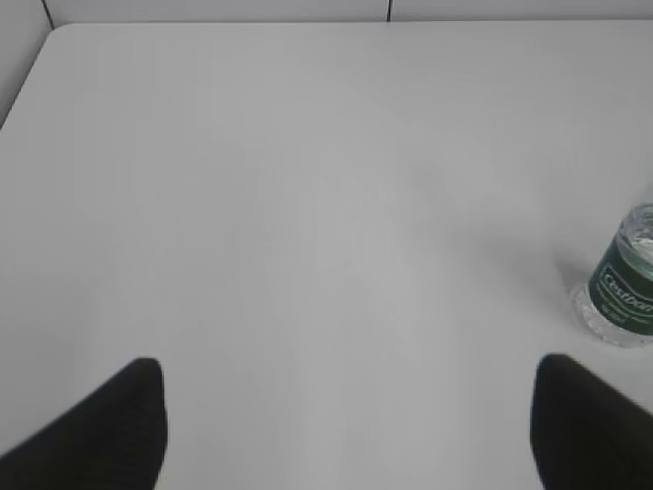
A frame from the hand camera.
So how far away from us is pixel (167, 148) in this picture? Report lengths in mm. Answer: 542 mm.
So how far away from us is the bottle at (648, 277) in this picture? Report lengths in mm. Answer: 353 mm.
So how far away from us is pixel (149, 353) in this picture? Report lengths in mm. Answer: 397 mm.
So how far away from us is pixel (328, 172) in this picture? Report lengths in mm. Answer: 523 mm.
